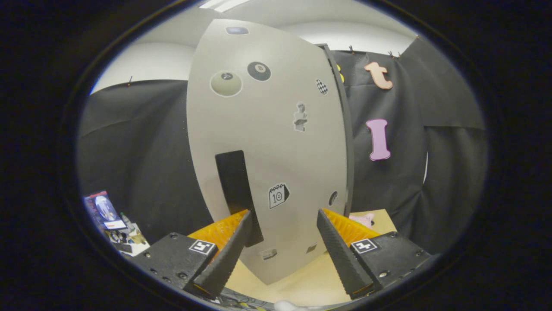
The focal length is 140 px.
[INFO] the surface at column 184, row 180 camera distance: 90.9 centimeters
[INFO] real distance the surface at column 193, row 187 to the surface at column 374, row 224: 133.8 centimeters
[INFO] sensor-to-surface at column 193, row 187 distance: 96.1 centimeters
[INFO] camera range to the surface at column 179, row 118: 89.3 centimeters
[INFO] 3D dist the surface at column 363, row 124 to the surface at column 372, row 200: 59.7 centimeters
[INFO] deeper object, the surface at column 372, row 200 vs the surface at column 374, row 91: The surface at column 372, row 200
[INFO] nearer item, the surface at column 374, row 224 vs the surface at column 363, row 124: The surface at column 374, row 224
